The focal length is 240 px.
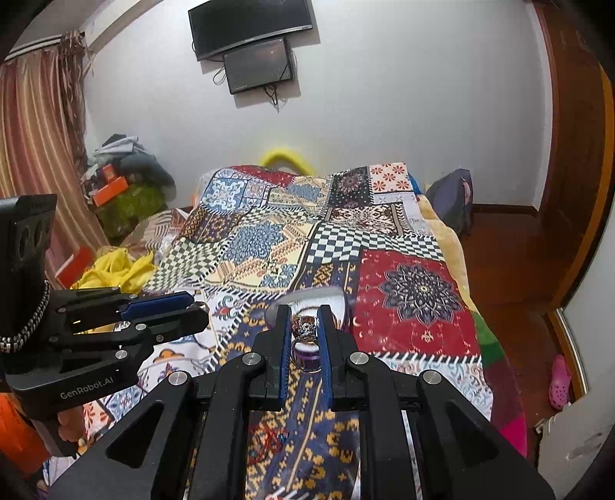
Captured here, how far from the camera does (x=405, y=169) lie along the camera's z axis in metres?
0.704

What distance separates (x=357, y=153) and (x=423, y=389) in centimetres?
148.4

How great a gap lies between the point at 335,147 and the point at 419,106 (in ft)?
1.971

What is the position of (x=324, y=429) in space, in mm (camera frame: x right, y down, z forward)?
(22, 157, 170)

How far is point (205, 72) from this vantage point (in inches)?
43.52

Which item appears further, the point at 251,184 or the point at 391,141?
the point at 391,141

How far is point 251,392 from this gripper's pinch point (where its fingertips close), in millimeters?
66

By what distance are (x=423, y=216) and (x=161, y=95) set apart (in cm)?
178.5

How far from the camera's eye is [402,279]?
303mm

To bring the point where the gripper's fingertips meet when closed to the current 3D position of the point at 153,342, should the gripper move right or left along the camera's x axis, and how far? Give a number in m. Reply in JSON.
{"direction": "left", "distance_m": 0.086}

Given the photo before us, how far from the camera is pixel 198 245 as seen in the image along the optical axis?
0.594 metres

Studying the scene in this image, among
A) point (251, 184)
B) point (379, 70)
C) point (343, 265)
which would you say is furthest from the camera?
point (379, 70)

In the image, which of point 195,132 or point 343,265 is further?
point 195,132

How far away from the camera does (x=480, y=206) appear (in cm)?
138.0

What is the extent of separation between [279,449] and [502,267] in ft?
4.737

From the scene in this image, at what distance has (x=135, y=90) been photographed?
1148 mm

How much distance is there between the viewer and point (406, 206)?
0.614m

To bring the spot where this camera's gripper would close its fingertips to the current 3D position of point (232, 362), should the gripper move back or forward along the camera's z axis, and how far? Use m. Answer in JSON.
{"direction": "back", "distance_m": 0.054}

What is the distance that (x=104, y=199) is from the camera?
1189 millimetres

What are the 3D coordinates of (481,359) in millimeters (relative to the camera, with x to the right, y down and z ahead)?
(196, 114, 181)

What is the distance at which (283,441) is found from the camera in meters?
0.166

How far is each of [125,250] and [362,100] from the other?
1412 millimetres

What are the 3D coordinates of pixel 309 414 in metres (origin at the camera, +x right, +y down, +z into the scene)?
(0.009, 0.150, 0.186)

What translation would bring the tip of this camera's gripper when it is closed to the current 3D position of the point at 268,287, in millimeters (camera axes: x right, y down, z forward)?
(-49, 15, 231)

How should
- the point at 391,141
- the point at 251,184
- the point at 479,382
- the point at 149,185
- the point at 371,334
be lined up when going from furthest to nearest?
the point at 149,185 > the point at 391,141 > the point at 251,184 > the point at 371,334 > the point at 479,382

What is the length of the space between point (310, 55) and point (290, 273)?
1323mm

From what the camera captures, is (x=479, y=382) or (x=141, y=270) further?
(x=141, y=270)
